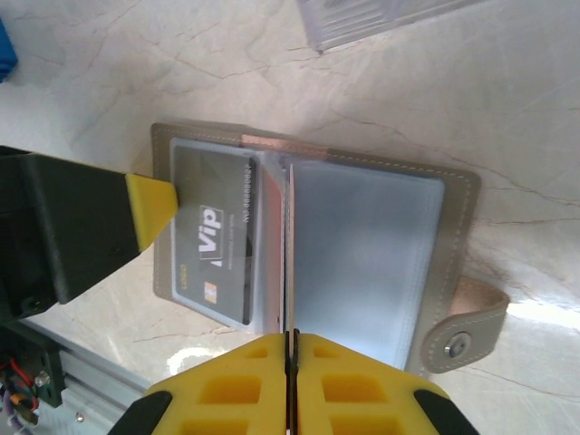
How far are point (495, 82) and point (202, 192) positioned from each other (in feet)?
0.43

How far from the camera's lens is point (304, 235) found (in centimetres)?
15.8

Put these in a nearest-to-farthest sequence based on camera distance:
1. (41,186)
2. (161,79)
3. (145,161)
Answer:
(41,186), (161,79), (145,161)

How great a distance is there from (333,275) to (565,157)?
9.2 cm

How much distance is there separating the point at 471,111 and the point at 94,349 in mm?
312

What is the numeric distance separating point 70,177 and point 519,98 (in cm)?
16.3

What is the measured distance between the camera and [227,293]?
0.616 ft

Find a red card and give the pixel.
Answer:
(290, 254)

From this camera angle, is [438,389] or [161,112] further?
[161,112]

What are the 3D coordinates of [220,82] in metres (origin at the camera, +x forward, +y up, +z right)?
(0.169, 0.065, -0.031)

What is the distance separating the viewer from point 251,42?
0.16 metres

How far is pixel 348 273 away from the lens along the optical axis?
0.15 m

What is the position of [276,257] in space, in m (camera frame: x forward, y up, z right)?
(0.168, -0.018, -0.004)

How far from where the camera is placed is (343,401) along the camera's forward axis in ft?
0.23

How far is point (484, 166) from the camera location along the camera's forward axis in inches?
4.92

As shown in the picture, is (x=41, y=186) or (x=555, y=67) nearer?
(x=555, y=67)

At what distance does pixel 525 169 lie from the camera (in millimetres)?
119

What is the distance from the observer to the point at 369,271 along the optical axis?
150 mm
